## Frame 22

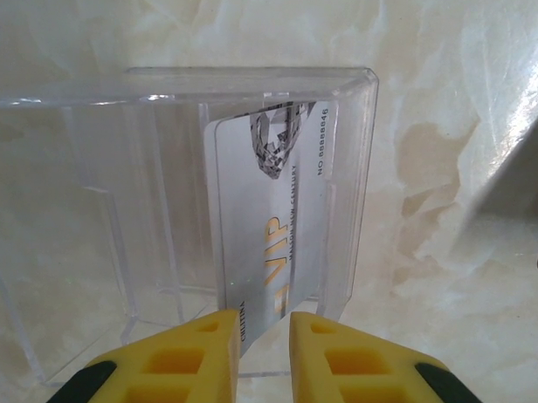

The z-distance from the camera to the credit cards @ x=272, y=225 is 12 cm.
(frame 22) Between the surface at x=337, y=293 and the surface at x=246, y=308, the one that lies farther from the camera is the surface at x=337, y=293.
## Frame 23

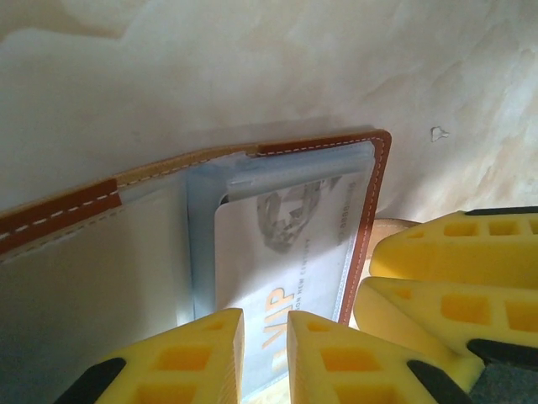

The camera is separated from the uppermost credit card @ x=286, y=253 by 10 cm.
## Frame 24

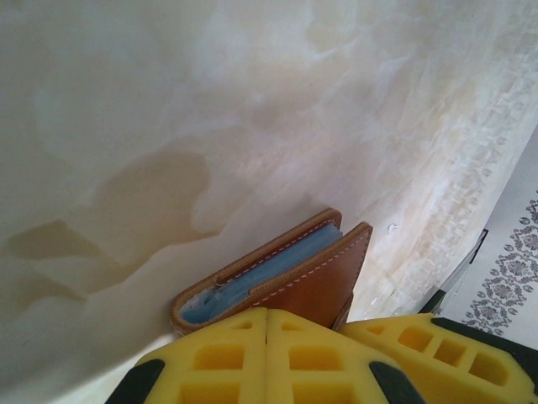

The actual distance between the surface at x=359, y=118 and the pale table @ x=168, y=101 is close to 7 cm.
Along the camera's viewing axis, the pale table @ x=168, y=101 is 6 cm out.
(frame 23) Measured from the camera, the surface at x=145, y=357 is 6 cm away.
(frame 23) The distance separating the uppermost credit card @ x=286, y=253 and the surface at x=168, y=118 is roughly 5 cm.
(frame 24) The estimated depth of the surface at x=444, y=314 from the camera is 69 cm.
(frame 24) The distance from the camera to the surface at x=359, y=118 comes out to 11 cm.
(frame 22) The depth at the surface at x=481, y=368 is 18 cm.
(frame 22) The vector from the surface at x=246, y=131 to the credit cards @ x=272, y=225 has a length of 4 cm.
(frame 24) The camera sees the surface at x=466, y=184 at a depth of 29 cm.
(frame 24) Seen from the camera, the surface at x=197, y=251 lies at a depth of 9 cm.
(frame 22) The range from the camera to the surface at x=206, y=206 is 16 cm.
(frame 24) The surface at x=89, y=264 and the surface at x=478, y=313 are 77 cm apart.
